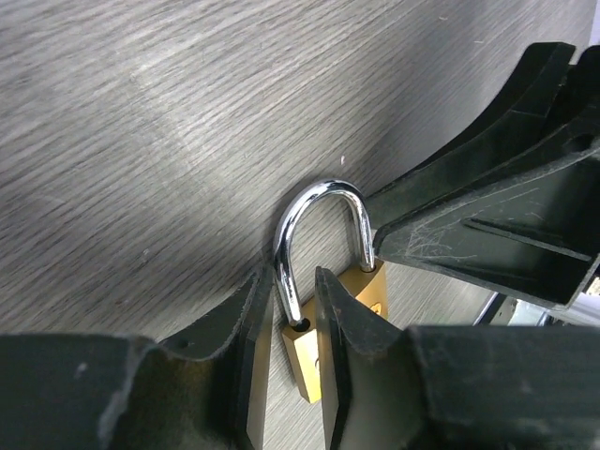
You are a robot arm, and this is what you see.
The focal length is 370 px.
Operator: Robot, is the shackle located at x=319, y=192 under 0.65in from your finger tips?
Robot: no
